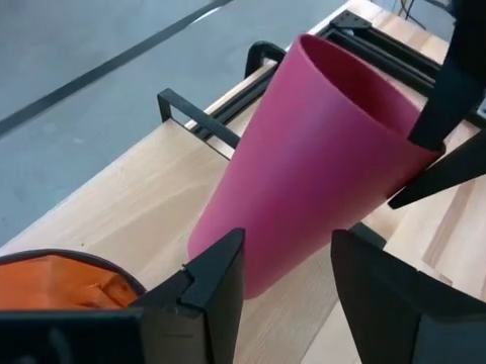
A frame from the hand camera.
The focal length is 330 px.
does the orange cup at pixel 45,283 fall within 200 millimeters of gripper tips yes
